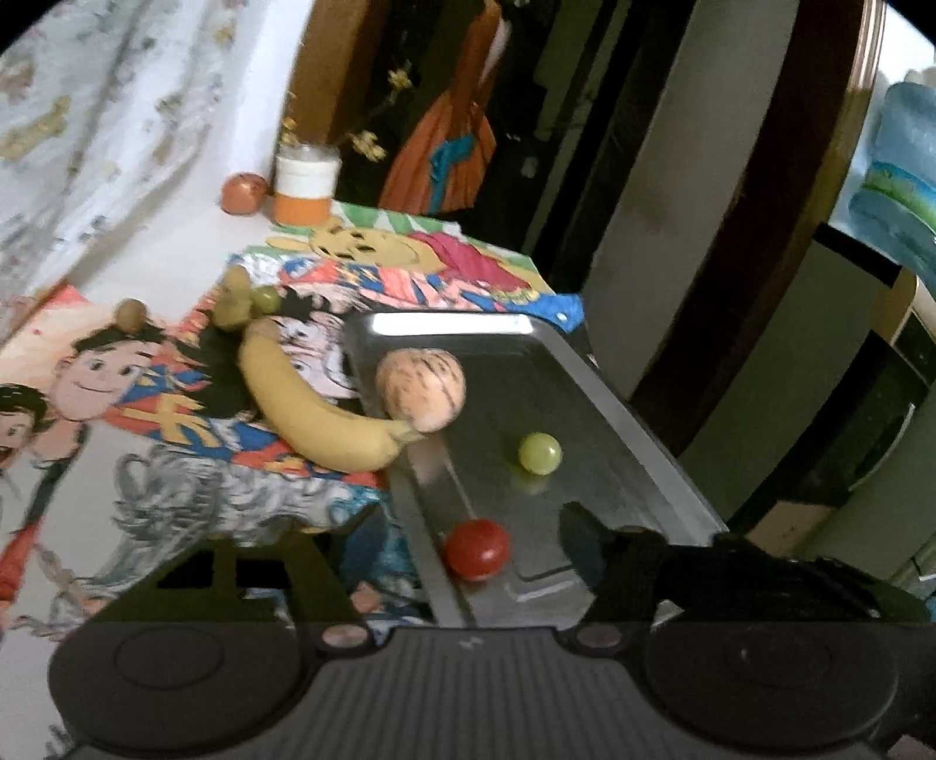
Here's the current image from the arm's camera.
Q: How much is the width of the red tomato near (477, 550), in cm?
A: 3.1 cm.
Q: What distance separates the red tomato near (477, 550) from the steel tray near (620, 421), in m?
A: 0.187 m.
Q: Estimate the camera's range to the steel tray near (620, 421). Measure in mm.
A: 328 mm.
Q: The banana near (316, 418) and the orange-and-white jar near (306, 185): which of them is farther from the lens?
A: The orange-and-white jar.
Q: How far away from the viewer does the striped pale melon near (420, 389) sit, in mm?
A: 244 mm.
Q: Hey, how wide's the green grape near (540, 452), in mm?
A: 28 mm.
